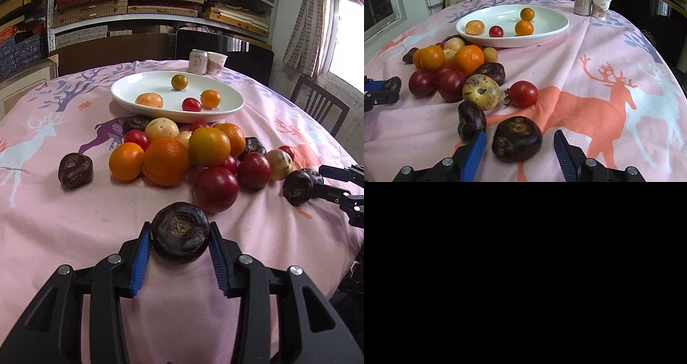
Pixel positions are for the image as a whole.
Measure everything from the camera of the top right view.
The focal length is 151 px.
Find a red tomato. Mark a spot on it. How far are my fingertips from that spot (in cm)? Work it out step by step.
Where the fingertips would meet: pixel (520, 137), depth ~ 12.9 cm
Red tomato: pixel (522, 93), depth ~ 15.8 cm
Ahead = object depth - fingertip depth = 15.8 - 12.9 = 2.9 cm
Right of the fingertips ~ 0.2 cm
Down from the fingertips ~ -3.9 cm
Straight-line distance = sqrt(ahead**2 + right**2 + down**2) = sqrt(2.9**2 + 0.2**2 + (-3.9)**2) = 4.9 cm
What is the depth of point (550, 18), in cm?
34.5
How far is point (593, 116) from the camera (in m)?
0.151
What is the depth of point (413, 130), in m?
0.140
